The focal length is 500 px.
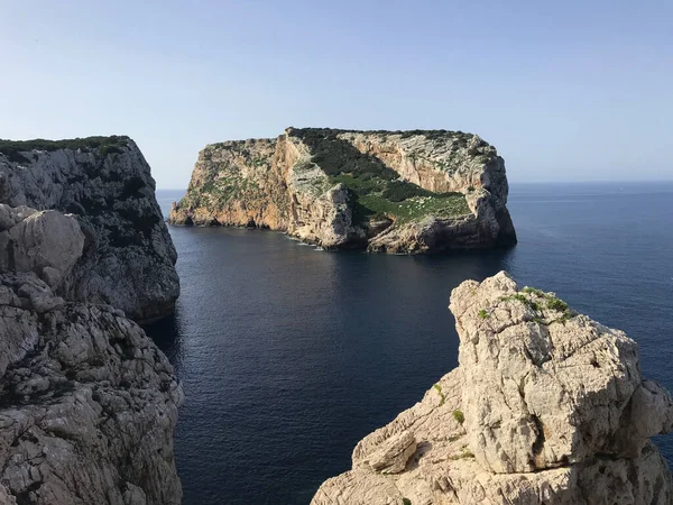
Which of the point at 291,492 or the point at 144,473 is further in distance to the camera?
the point at 291,492

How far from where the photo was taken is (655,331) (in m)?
74.6

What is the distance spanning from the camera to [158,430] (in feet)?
116

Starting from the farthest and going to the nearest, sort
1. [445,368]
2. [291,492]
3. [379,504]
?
[445,368] → [291,492] → [379,504]

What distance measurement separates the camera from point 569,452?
2556 centimetres

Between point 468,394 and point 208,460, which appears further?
point 208,460

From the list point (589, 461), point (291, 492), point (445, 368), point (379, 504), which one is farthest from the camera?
point (445, 368)

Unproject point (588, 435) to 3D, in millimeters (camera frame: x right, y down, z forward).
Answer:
(13203, 9615, 26234)

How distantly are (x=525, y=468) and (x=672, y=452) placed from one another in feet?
98.6

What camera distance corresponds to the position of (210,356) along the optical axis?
7444cm

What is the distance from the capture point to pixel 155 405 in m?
36.2

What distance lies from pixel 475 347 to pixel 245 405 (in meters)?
36.3

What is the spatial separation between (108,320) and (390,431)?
23.9 metres

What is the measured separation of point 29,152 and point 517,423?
82.5 metres

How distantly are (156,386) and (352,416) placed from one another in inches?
960

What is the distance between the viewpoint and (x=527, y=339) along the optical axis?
1112 inches

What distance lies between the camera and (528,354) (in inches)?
1101

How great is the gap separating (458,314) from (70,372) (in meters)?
27.2

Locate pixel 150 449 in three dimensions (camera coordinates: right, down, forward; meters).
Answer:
(-12.87, 13.65, 34.69)

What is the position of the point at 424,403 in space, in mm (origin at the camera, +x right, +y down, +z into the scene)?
(7143, 12239, 40594)

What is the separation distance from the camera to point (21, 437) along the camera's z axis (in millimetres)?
27234

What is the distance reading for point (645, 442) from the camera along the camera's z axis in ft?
88.8

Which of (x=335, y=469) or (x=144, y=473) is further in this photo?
(x=335, y=469)
